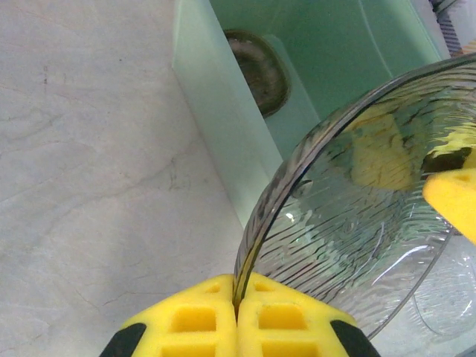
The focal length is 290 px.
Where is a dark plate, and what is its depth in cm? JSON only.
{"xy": [256, 71], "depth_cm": 44.2}
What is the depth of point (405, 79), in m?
0.089
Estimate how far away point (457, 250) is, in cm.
51.0
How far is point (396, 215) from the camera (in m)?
0.155
